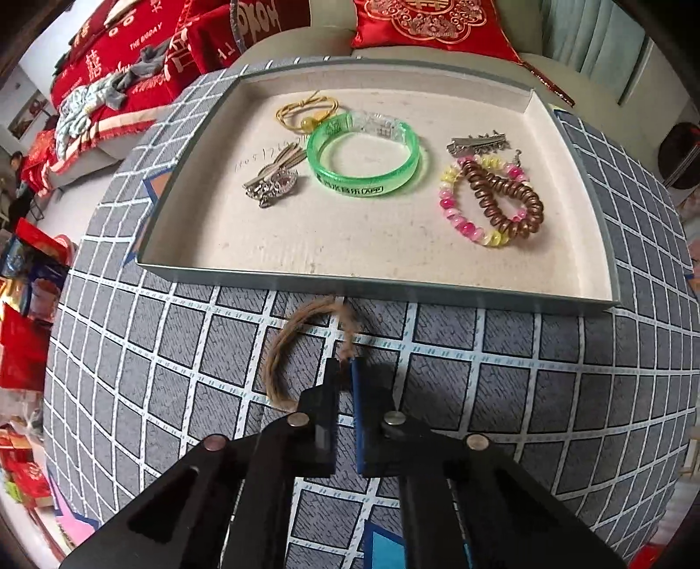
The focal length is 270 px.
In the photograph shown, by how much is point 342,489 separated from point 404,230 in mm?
147

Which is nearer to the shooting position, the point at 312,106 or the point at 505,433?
the point at 505,433

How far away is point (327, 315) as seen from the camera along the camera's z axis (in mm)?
143

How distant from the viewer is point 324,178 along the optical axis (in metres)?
0.152

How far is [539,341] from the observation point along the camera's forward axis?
0.406 feet

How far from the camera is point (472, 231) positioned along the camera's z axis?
137 millimetres

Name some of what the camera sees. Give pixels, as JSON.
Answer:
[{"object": "braided rope bracelet", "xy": [306, 346]}]

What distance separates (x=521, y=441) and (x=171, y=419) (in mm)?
212

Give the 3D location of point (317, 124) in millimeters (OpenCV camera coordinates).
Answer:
(-19, -132, 173)

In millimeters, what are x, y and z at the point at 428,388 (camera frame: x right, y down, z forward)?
(43, 45, 126)

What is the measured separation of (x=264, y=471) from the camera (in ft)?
0.173

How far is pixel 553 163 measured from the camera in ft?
0.484

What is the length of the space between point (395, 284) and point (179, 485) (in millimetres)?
103

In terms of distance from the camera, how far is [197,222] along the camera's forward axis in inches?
6.66

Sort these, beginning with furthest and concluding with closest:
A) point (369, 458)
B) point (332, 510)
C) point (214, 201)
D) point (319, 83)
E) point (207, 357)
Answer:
1. point (319, 83)
2. point (214, 201)
3. point (207, 357)
4. point (332, 510)
5. point (369, 458)

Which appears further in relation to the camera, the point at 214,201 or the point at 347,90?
the point at 347,90

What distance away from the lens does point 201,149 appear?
0.169 m
